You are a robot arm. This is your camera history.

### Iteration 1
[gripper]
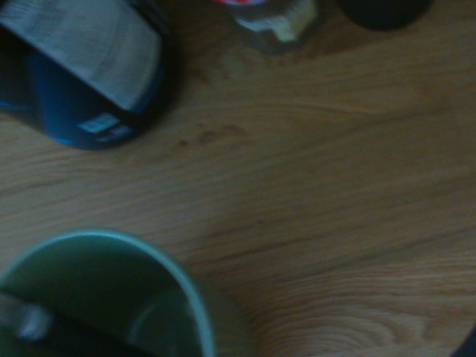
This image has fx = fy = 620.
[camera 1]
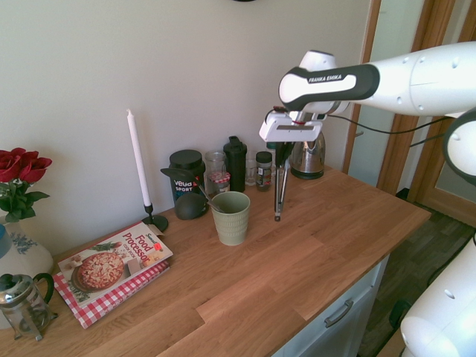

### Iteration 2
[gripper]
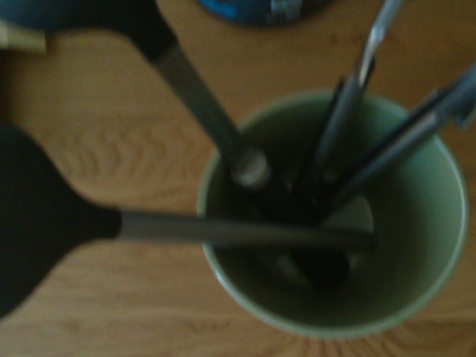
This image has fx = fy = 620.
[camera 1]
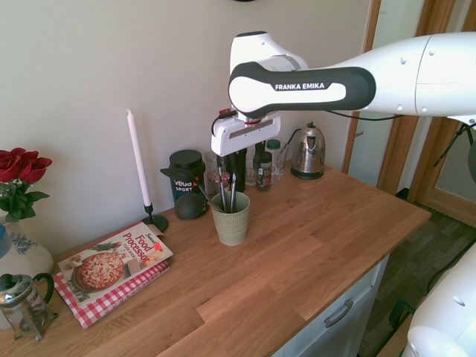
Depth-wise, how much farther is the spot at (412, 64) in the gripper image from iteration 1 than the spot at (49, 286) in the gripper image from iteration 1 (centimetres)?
approximately 8.6 centimeters
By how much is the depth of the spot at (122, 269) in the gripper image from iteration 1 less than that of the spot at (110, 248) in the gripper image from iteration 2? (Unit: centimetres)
9.0 centimeters
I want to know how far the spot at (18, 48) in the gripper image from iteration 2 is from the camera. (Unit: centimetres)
approximately 46.0 centimeters
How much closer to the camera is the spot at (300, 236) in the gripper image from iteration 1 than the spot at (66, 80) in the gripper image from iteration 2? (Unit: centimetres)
6.0 centimeters
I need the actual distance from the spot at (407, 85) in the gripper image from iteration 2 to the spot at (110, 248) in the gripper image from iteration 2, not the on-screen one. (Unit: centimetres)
approximately 23.6 centimeters
